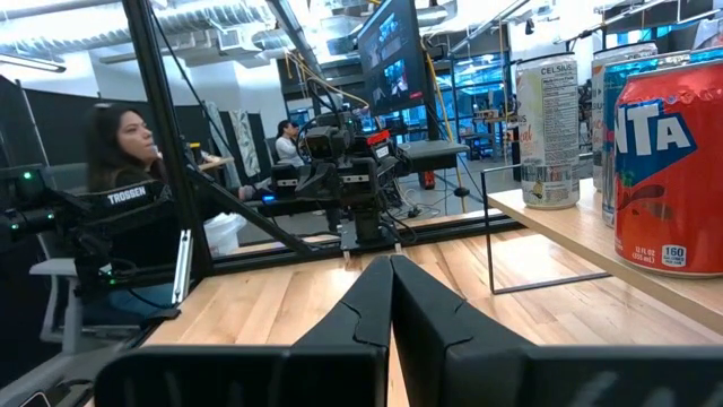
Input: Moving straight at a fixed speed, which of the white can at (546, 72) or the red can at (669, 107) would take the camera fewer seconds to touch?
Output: the red can
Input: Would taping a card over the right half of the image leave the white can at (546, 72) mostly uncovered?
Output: no
